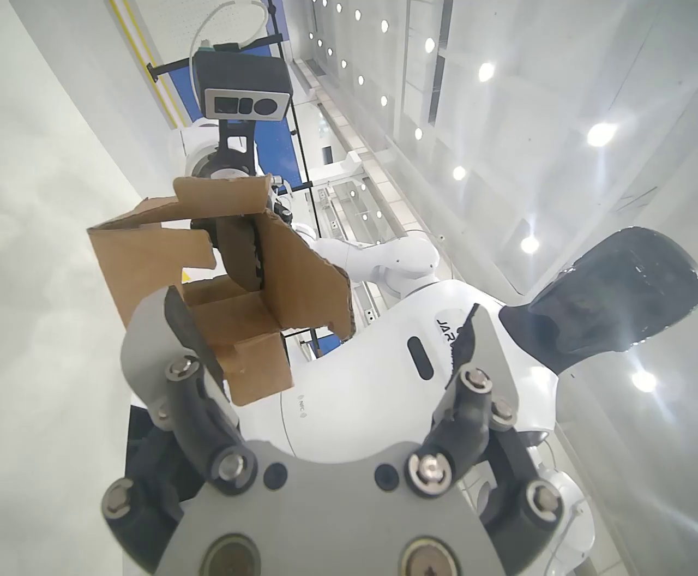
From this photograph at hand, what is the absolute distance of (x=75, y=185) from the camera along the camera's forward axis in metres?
0.379

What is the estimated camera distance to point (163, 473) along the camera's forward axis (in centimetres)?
6.6

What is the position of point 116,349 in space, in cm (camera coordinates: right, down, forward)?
(-33.3, 8.7, 38.7)

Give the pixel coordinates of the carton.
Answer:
(229, 262)

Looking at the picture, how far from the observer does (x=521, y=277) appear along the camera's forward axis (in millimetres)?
4075

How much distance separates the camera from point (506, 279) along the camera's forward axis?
14.127ft

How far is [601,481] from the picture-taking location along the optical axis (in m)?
3.384

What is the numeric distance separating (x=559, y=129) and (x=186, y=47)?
4065mm

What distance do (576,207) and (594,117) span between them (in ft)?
3.337

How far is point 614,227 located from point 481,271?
1.985 metres

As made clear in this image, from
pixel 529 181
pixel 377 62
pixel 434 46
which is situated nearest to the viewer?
pixel 529 181

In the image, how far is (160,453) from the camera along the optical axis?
0.067m

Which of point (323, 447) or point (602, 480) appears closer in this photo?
point (323, 447)

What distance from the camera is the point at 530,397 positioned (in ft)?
1.180

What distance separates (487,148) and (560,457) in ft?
16.005

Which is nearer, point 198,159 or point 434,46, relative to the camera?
point 198,159

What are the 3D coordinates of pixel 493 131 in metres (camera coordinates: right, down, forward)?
(2.332, -2.359, 3.657)

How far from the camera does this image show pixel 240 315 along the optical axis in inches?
6.88
